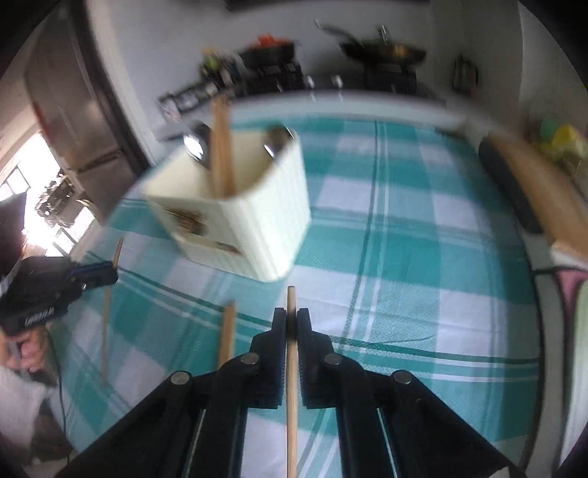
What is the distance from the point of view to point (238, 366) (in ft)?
0.238

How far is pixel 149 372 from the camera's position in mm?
210

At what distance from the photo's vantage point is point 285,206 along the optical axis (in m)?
0.223

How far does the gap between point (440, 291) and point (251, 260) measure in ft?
0.707

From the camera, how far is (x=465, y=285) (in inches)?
8.28

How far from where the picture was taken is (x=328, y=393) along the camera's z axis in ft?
0.216

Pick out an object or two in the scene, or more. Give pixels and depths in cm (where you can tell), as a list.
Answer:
- cream ribbed utensil holder [254, 220]: 18.7 cm
- rolling pin [532, 183]

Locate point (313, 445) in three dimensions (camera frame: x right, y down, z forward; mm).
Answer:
(22, 175, 150)

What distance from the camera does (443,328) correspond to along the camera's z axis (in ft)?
0.625

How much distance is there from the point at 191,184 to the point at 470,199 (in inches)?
17.47

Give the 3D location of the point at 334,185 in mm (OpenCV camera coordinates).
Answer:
(71, -109, 348)

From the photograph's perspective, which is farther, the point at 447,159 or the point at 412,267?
the point at 447,159

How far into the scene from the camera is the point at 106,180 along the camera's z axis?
0.920 metres

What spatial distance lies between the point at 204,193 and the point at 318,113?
41.8 cm

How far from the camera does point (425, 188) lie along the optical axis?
0.315 metres

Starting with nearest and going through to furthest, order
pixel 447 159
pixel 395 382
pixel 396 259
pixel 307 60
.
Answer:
pixel 395 382
pixel 396 259
pixel 447 159
pixel 307 60

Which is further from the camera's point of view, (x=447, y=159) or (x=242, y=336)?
(x=447, y=159)

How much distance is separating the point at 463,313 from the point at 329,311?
15.9 centimetres
